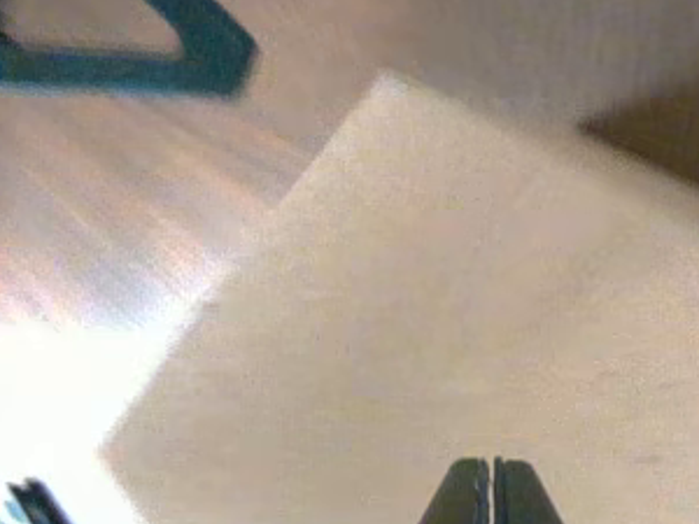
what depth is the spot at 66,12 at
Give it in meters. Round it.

approximately 0.66 m

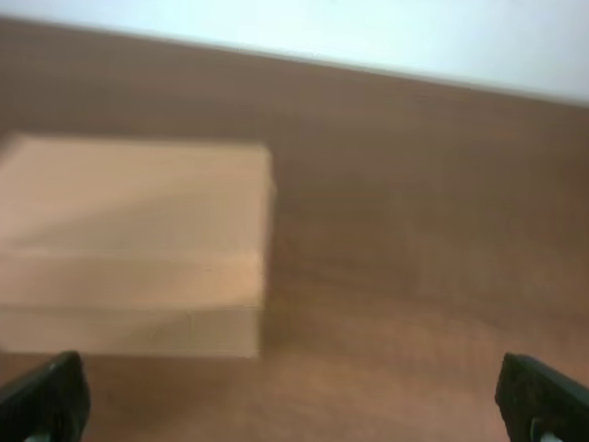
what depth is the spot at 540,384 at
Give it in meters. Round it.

approximately 0.08 m

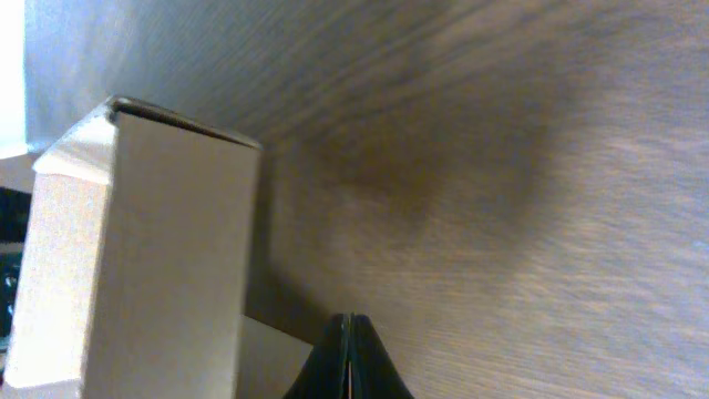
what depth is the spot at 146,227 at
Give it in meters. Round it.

approximately 0.09 m

